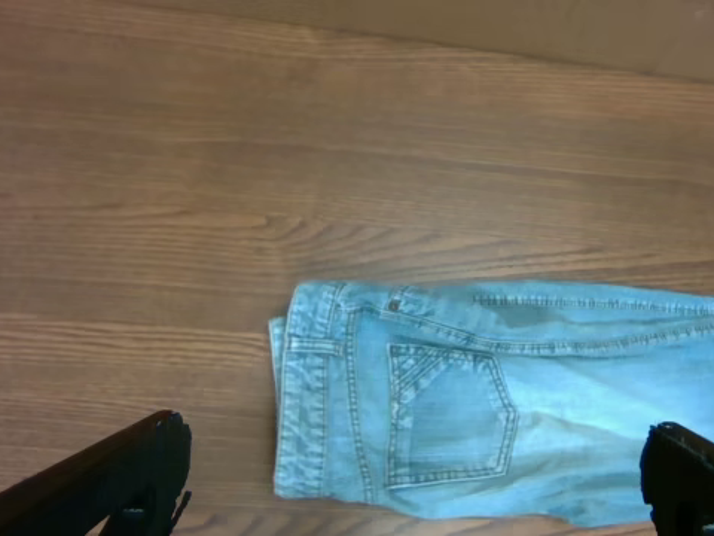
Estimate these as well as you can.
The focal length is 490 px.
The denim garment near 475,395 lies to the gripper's right.
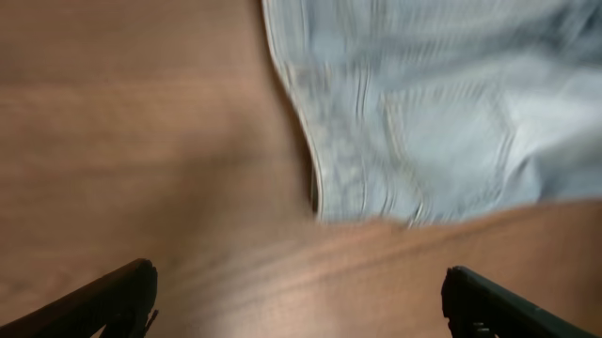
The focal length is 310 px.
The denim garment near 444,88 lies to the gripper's right.
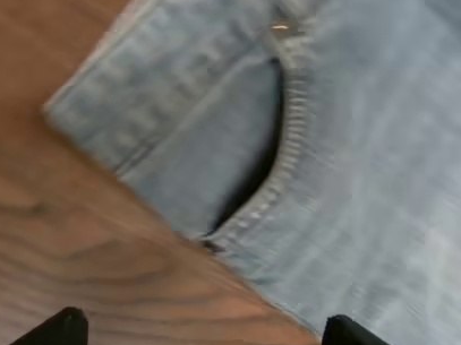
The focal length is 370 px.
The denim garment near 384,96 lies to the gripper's right.
